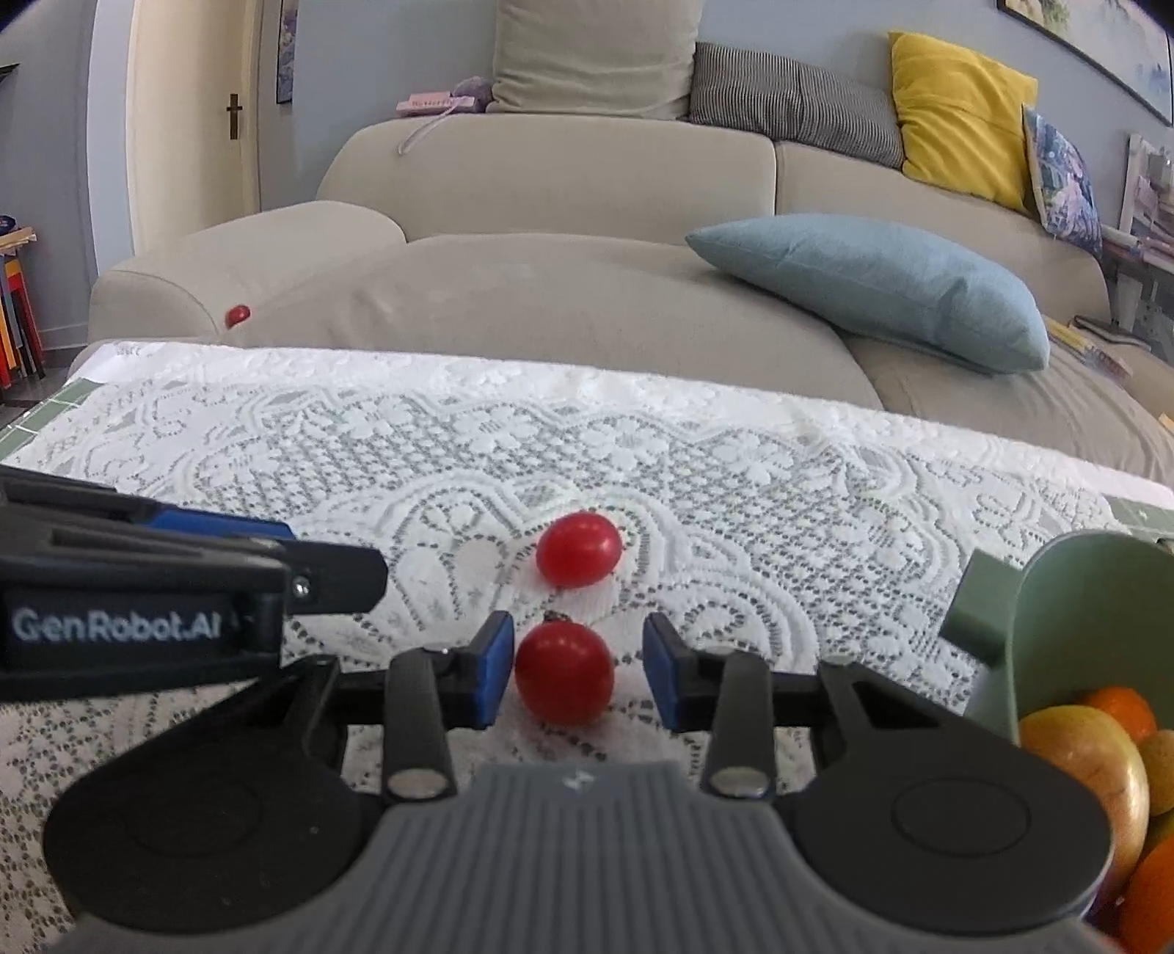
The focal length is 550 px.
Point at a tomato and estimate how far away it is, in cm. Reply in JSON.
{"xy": [580, 548], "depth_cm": 20.2}
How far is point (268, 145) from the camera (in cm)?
201.2
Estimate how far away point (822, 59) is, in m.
0.890
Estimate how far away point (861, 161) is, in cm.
90.6
